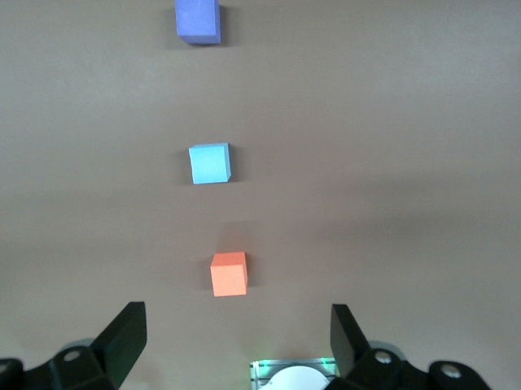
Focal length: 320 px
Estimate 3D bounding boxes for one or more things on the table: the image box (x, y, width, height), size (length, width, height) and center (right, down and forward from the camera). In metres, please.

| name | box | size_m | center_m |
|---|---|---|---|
| orange cube | [211, 252, 36, 45] | [0.069, 0.066, 0.055] | [-0.058, 0.152, 0.620] |

